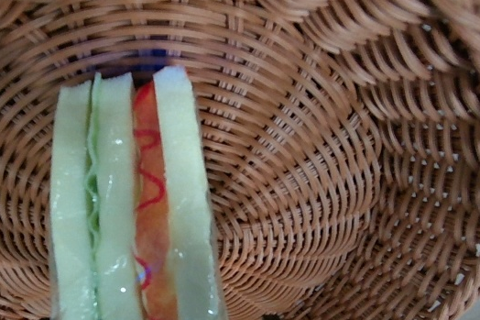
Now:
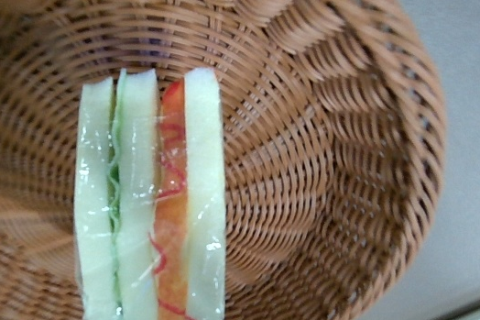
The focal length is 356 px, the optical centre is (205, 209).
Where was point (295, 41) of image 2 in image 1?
[342, 38]
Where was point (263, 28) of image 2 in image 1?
[296, 24]
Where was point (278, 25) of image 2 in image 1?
[321, 18]
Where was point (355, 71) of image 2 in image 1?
[429, 72]
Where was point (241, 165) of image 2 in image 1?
[272, 192]
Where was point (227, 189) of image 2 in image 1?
[257, 221]
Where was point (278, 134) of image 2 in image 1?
[316, 151]
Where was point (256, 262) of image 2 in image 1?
[288, 291]
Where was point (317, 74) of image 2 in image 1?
[367, 77]
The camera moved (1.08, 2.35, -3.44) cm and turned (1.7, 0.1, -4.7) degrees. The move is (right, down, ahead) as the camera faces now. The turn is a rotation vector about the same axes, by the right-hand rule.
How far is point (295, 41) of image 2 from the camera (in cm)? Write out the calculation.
In image 1: (342, 38)
Lens distortion: small
Corrected for the turn = (342, 38) rotated by (-1.7, -0.1, 4.7) degrees = (352, 62)
Parallax in x = 352 − 295 = 57 px
Pixels from centre = 352 − 205 = 147 px
Depth = (focal length × move right − pixels from centre × move ahead) / parallax = (356 × 1.08 − 147 × (-3.44)) / 57 = (384.48 − (-505.68)) / 57 = 890.16 / 57 = 15.6 cm
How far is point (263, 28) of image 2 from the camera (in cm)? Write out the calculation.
In image 1: (296, 24)
Lens distortion: small
Corrected for the turn = (296, 24) rotated by (-1.7, -0.1, 4.7) degrees = (308, 45)
Parallax in x = 308 − 263 = 45 px
Pixels from centre = 308 − 205 = 103 px
Depth = (focal length × move right − pixels from centre × move ahead) / parallax = (356 × 1.08 − 103 × (-3.44)) / 45 = (384.48 − (-354.32)) / 45 = 738.8 / 45 = 16.4 cm
